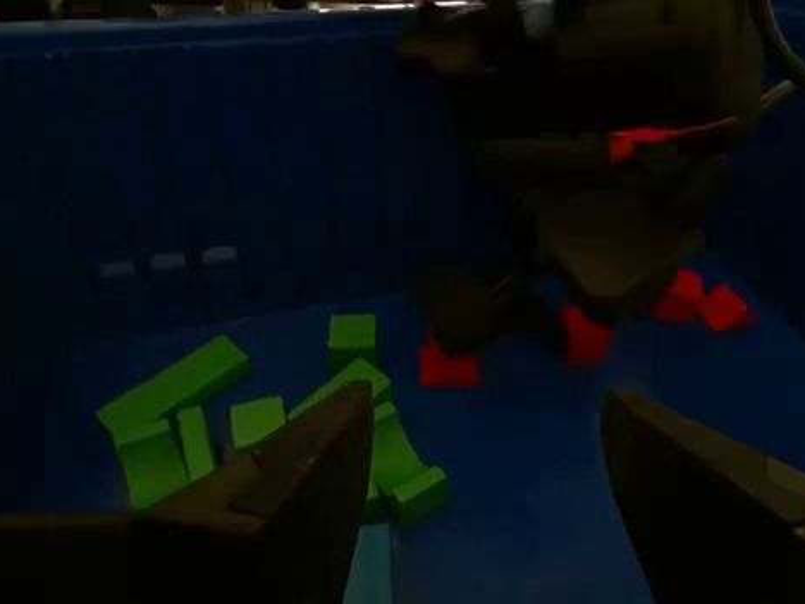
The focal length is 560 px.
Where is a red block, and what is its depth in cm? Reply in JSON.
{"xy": [676, 308], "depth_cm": 41.5}
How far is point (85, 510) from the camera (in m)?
0.305
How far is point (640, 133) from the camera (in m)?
0.211
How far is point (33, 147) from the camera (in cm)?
30.4
